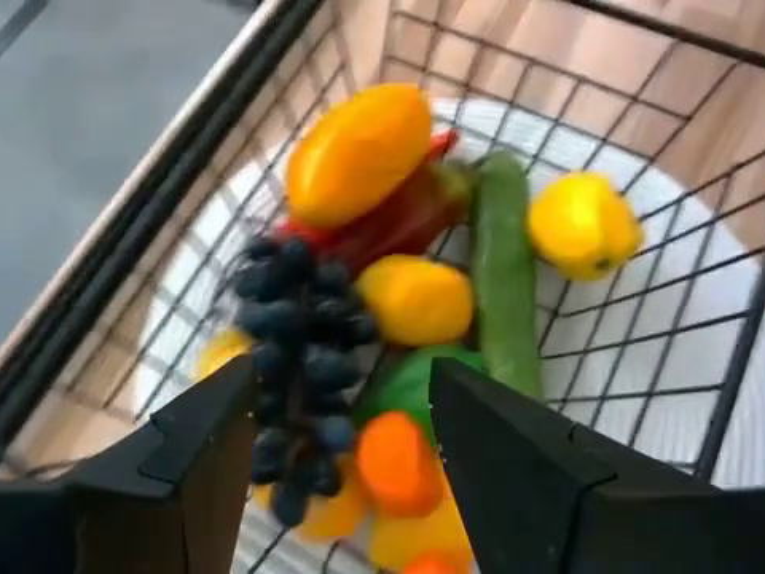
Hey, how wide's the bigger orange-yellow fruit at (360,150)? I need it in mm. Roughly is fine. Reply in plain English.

In reality, the bigger orange-yellow fruit at (360,150) is 52 mm wide.

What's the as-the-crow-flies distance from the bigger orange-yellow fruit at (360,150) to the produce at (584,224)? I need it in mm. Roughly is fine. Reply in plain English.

The distance separating the bigger orange-yellow fruit at (360,150) and the produce at (584,224) is roughly 116 mm.

